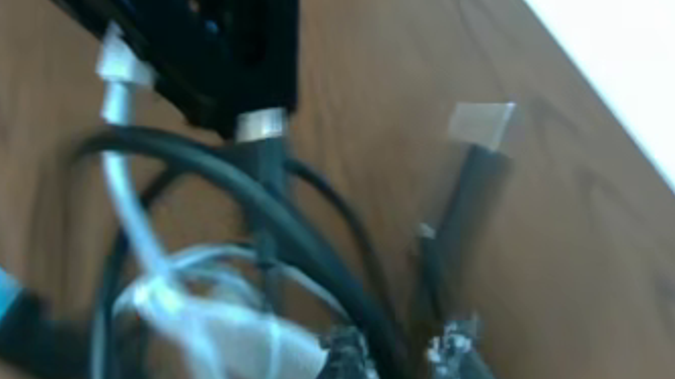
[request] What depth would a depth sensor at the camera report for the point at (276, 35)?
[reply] ~136 mm
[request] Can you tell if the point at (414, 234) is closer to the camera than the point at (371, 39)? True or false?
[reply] true
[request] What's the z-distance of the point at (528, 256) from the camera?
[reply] ~455 mm
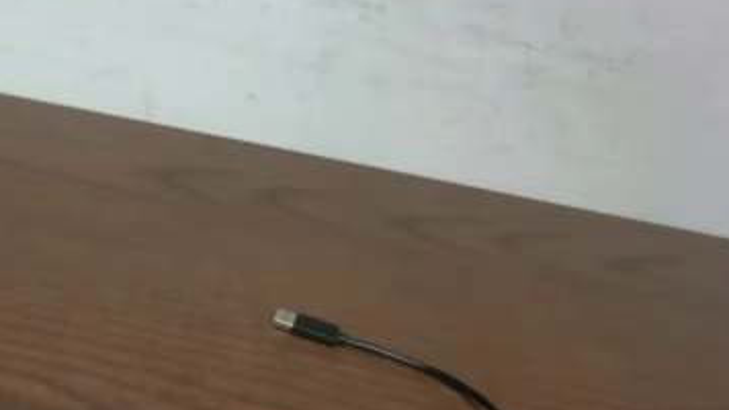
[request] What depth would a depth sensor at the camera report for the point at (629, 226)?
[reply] ~696 mm
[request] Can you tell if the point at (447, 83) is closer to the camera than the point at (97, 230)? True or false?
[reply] false
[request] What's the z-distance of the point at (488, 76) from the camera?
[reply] ~623 mm
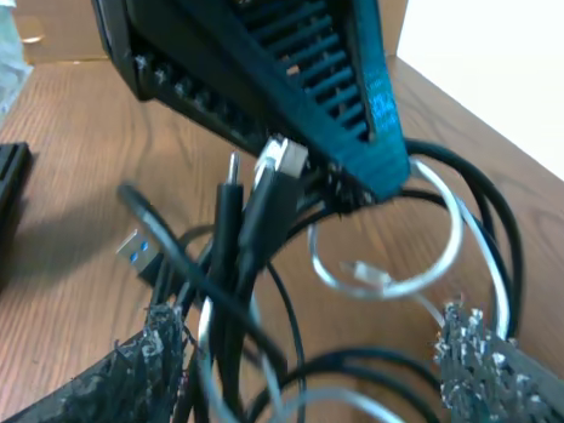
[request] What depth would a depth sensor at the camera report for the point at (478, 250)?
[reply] ~441 mm
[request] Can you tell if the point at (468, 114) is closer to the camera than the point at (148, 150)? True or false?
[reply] false
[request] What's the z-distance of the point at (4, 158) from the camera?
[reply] ~509 mm
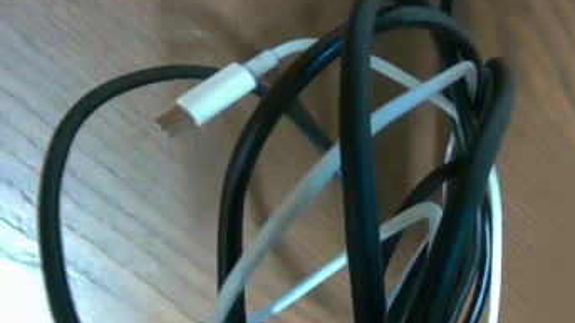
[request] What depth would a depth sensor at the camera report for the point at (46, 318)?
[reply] ~213 mm
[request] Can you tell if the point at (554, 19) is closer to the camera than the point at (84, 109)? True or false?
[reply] false
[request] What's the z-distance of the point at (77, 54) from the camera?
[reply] ~199 mm
